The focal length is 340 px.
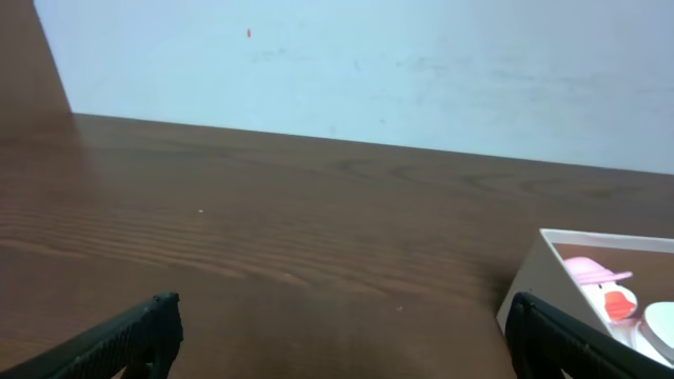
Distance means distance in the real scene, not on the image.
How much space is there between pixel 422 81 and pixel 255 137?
29.9 cm

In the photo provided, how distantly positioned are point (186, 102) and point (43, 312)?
42.1cm

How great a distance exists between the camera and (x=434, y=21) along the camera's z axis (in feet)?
1.660

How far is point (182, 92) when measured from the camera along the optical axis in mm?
598

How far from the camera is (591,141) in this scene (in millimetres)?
577

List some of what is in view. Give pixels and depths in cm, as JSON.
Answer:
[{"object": "pale wall", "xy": [358, 63], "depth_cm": 54.6}]

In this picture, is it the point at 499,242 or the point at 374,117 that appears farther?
the point at 374,117

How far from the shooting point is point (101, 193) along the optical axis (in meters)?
0.424

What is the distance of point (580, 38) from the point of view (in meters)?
0.499

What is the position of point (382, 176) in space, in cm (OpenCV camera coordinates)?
(6.4, -2.1, 51.5)

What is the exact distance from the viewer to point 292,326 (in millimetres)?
282

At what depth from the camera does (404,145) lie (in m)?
0.611

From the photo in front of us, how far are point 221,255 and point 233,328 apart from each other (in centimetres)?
9.1

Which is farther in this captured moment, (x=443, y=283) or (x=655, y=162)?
(x=655, y=162)

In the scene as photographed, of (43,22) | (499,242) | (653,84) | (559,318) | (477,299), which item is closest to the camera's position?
(559,318)

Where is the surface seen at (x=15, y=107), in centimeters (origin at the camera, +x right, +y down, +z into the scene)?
(-52.7, -13.3, 55.0)

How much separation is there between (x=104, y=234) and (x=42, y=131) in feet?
1.138

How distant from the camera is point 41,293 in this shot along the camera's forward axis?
290 mm
